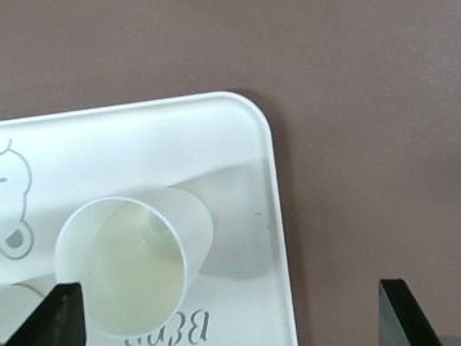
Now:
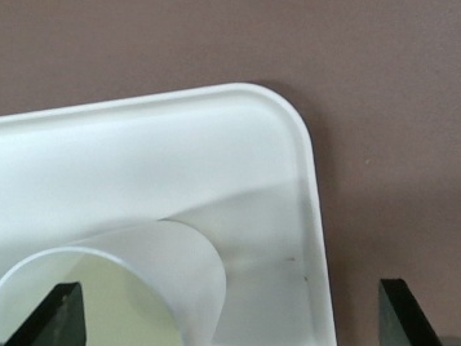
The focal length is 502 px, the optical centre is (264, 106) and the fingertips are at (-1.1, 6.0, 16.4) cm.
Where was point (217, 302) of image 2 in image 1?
[206, 240]
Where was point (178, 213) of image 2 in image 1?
[179, 182]
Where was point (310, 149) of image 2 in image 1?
[270, 137]
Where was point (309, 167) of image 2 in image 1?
[269, 149]
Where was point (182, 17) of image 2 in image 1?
[182, 43]
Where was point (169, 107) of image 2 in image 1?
[172, 108]
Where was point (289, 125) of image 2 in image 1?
[256, 121]
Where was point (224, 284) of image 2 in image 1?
[211, 231]
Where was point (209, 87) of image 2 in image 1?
[200, 94]
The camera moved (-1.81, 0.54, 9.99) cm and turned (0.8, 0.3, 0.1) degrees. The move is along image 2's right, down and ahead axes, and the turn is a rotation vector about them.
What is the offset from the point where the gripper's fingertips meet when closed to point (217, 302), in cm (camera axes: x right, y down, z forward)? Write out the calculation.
In image 1: (206, 240)
Lens distortion: small
Corrected for the turn = (206, 240) rotated by (-0.8, -0.3, -0.1) degrees = (203, 248)
Parallax in y = 248 - 302 = -54 px
Pixels from centre = 248 - 106 = 142 px
Depth = (focal length × move down - pixels from centre × move ahead) / parallax = (502 × 0.54 - 142 × 9.99) / (-54) = (271.08 - 1418.58) / (-54) = -1147.5 / (-54) = 21.2 cm
Right of the camera = (x - centre x) × depth / focal length = (217 - 264) × 21.2 / 502 = -2.0 cm
Down from the camera = (y - centre y) × depth / focal length = (302 - 106) × 21.2 / 502 = 8.3 cm
Offset = (right, down, depth) - fingertips = (-2.0, 8.3, 21.2) - (-1.1, 6.0, 16.4) = (-0.9, 2.3, 4.8) cm
If I closed now, would that point be between the fingertips? no
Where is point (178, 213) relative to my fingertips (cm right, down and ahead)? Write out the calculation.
In image 1: (179, 182)
Lens distortion: small
Corrected for the turn = (179, 182) rotated by (-0.8, -0.3, -0.1) degrees = (176, 189)
Parallax in y = 189 - 213 = -24 px
Pixels from centre = 189 - 106 = 83 px
Depth = (focal length × move down - pixels from centre × move ahead) / parallax = (502 × 0.54 - 83 × 9.99) / (-24) = (271.08 - 829.17) / (-24) = -558.09 / (-24) = 23.3 cm
Right of the camera = (x - centre x) × depth / focal length = (178 - 264) × 23.3 / 502 = -4.0 cm
Down from the camera = (y - centre y) × depth / focal length = (213 - 106) × 23.3 / 502 = 5.0 cm
Offset = (right, down, depth) - fingertips = (-4.0, 5.0, 23.3) - (-1.1, 6.0, 16.4) = (-2.9, -1.0, 6.9) cm
If I closed now, would that point be between the fingertips? no
